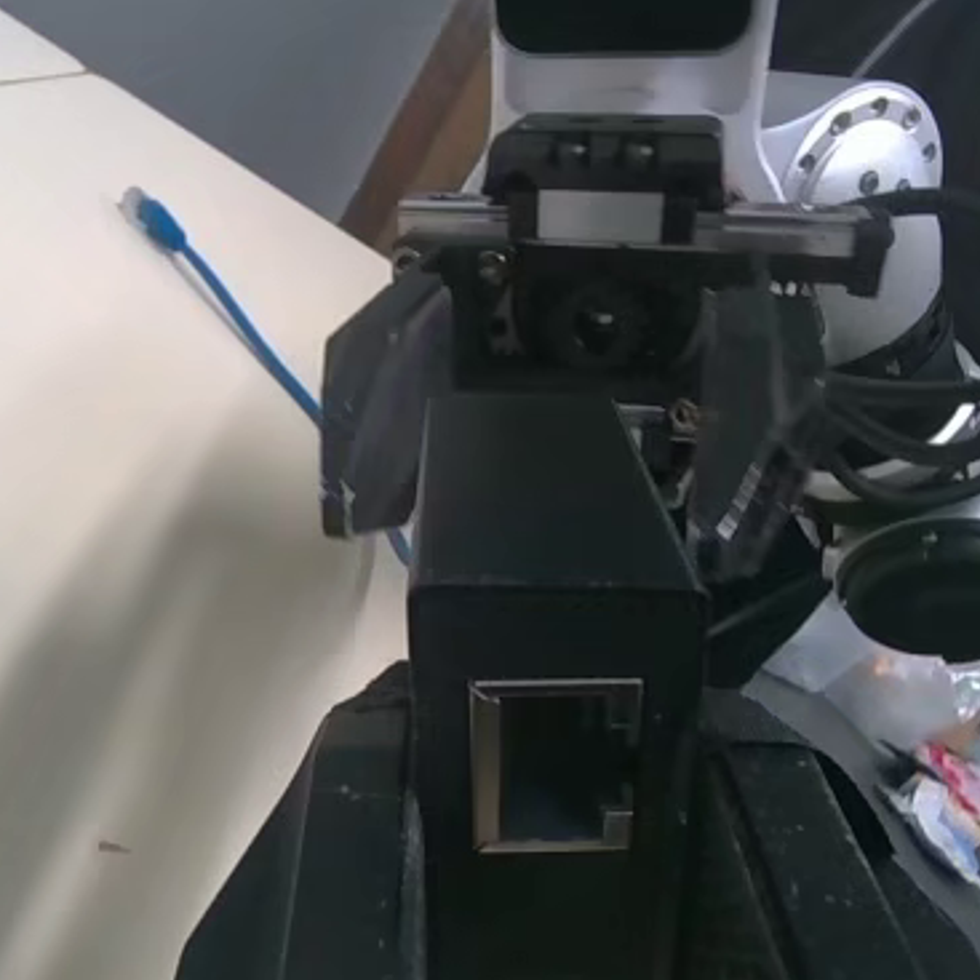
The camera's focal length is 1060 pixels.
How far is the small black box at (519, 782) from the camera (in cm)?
7.6
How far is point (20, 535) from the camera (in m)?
0.27
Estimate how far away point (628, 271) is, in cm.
17.3
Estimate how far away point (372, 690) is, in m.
0.09
